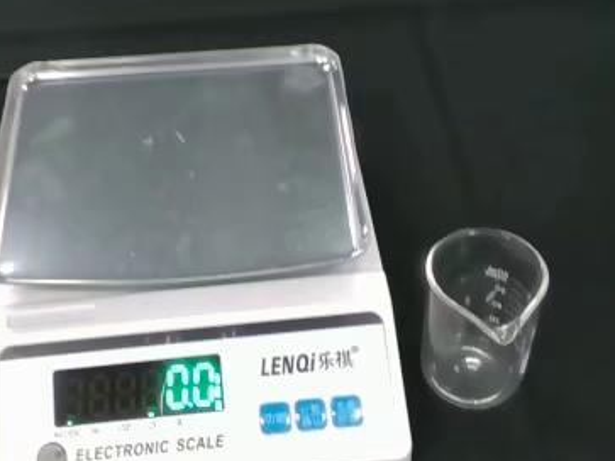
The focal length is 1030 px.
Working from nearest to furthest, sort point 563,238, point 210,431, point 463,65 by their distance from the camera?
point 210,431, point 563,238, point 463,65

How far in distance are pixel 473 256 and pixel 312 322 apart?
0.083 meters

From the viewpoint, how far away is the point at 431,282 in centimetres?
46.5

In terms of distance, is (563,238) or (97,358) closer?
(97,358)

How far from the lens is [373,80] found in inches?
26.41

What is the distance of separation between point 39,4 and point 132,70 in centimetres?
20.4

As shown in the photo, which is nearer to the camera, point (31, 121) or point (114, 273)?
point (114, 273)

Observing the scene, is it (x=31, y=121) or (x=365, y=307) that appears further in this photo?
(x=31, y=121)

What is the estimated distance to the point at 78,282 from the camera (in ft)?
1.545

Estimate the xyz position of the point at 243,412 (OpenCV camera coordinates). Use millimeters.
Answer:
(-29, 82, 469)

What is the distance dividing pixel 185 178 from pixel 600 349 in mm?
223

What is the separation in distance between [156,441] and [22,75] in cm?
22.0

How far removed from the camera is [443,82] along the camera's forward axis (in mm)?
669

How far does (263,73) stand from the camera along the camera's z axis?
0.564 metres

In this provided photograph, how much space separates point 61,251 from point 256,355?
103 mm

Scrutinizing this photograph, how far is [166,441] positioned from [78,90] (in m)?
0.202

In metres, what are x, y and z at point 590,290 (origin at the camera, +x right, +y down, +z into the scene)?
(0.147, 0.031, 0.557)

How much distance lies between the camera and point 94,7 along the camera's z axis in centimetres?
72.5

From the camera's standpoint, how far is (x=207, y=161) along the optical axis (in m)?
0.521

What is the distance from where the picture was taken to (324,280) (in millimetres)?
488

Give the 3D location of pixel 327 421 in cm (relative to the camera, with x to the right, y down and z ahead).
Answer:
(0.9, 8.5, 46.9)

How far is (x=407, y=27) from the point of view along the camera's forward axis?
70.7 cm

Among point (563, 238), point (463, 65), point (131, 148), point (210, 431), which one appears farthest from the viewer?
point (463, 65)
